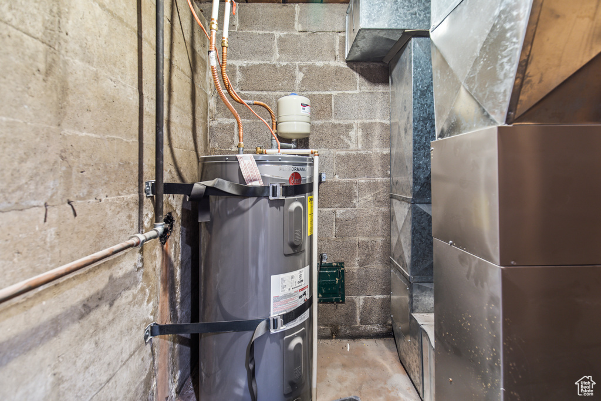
Q1. Determine the distance from the flexible corrugated pipe near <235, 94> to the black seismic strap near <233, 190>. (Unit: meters) Roughly is fine.
A1. I get 0.7 meters.

Q2. The flexible corrugated pipe near <235, 94> or the metal furnace panel near <468, 193>, which one's closer?
A2. Looks like the metal furnace panel.

Q3. Quick one: the green electrical box near <331, 283> nearer the lens than pixel <46, 132>? (yes/no)
A3. no

Q4. Depth reading at the black seismic strap near <233, 190>, in meters? Roughly is fine.
A4. About 1.3 meters.

